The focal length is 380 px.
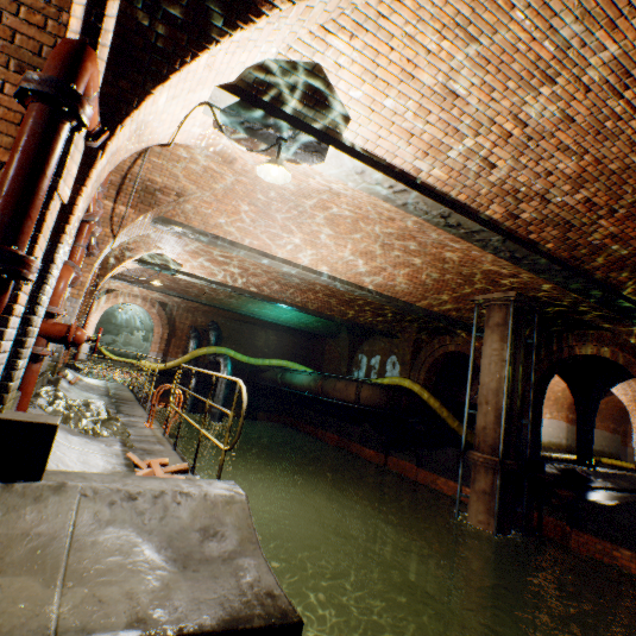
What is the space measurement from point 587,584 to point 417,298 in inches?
306

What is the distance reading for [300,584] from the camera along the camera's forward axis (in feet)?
44.5

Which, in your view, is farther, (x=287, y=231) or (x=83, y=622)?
(x=287, y=231)

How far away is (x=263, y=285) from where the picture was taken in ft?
46.1

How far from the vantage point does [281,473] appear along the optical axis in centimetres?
2236

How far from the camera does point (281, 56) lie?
372cm

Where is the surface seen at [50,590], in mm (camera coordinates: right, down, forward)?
(-1588, 1606, 2241)

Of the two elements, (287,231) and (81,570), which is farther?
(287,231)

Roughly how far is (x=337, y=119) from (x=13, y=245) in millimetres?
3677

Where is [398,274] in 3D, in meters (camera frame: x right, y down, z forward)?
(2.13, -1.20, 10.26)

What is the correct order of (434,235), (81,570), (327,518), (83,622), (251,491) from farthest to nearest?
(251,491)
(327,518)
(434,235)
(81,570)
(83,622)

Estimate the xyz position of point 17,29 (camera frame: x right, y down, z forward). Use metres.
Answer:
(-1.97, -1.90, 2.28)

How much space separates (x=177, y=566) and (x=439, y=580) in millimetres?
12722

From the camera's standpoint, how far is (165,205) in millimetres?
7537

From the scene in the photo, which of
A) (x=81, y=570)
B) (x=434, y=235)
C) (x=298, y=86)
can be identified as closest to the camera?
(x=81, y=570)

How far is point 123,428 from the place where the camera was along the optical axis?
6133mm

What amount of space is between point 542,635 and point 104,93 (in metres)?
14.2

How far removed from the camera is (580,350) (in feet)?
42.2

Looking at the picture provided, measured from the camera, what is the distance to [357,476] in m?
16.9

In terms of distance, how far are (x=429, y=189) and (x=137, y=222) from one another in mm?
5944

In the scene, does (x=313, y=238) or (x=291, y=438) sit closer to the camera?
(x=313, y=238)

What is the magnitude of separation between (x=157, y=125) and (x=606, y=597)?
12.7 m

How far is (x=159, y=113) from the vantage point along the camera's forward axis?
12.3 ft
